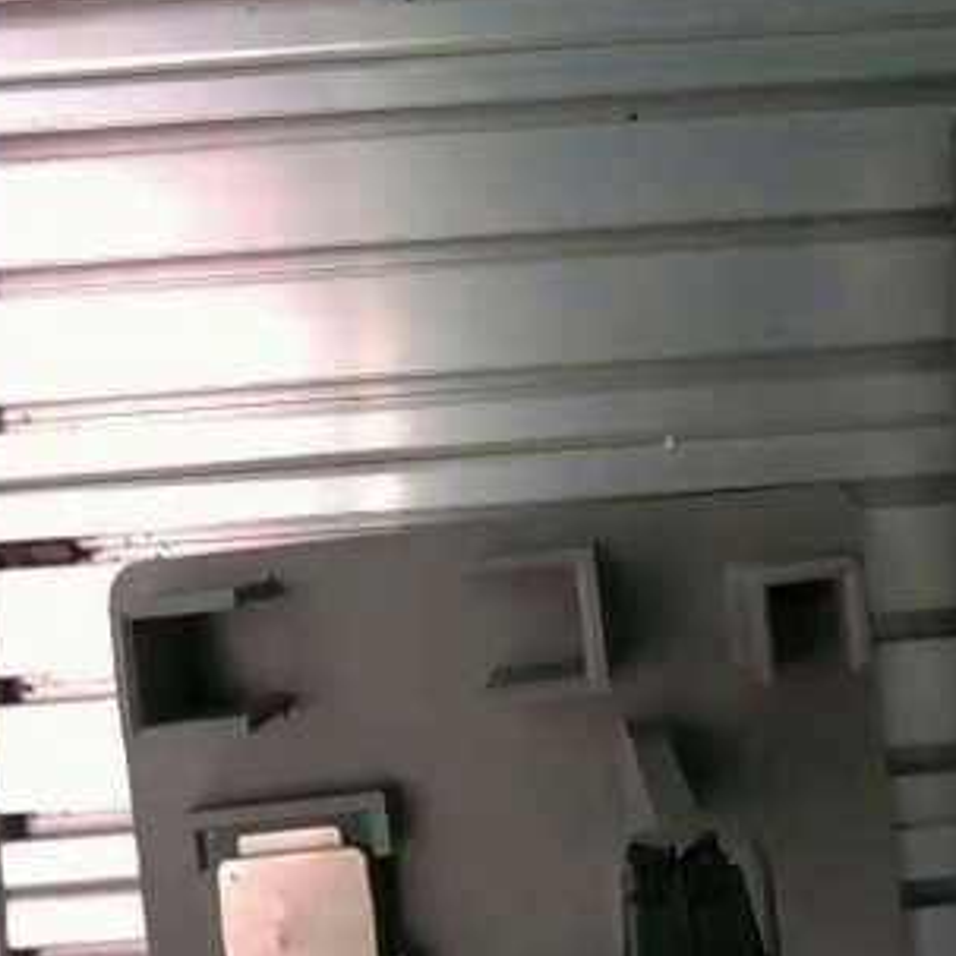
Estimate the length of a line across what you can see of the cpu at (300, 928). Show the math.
Real size ≈ 4.4 cm
Edge pixels: (221, 938), (377, 919)
Size in pixels = √((377 − 221)² + (938 − 919)²) = 157 px
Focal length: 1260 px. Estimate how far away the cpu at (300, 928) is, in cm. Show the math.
Distance = focal length × real size / size in pixels = 1260 × 4.4 / 157 = 35.3 cm
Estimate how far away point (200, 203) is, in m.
0.367
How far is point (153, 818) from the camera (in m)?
0.357
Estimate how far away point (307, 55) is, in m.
0.369
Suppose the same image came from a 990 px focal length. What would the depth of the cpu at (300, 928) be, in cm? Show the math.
Distance = focal length × real size / size in pixels = 990 × 4.4 / 157 = 27.7 cm
